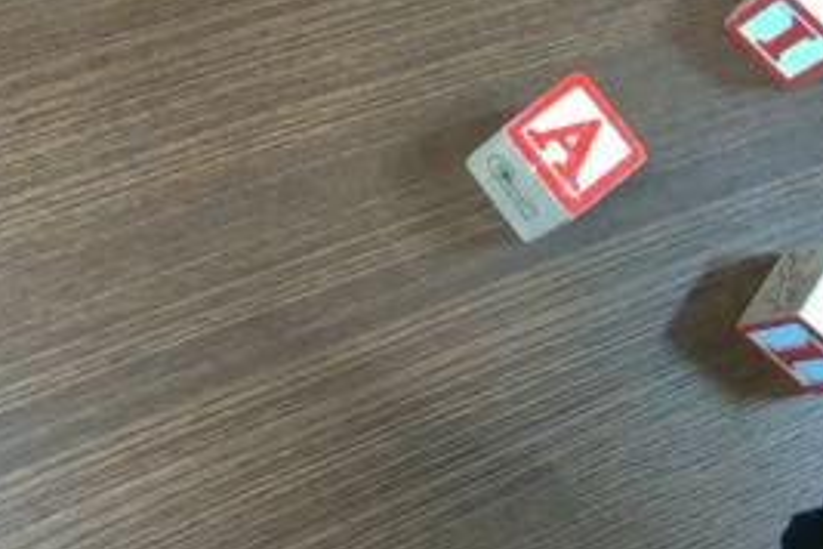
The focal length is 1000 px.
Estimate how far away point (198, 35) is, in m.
0.275
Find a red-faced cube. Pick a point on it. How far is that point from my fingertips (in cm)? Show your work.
Where the fingertips would meet: pixel (320, 544), depth: about 9.5 cm
Red-faced cube: pixel (562, 152), depth: about 25.4 cm
Ahead = object depth - fingertip depth = 25.4 - 9.5 = 15.9 cm
Right of the fingertips: about 6.0 cm
Down from the fingertips: about -4.3 cm
Straight-line distance = sqrt(ahead^2 + right^2 + down^2) = sqrt(15.9^2 + 6.0^2 + (-4.3)^2) = 17.5 cm
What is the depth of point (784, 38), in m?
0.295
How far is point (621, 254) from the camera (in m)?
0.283
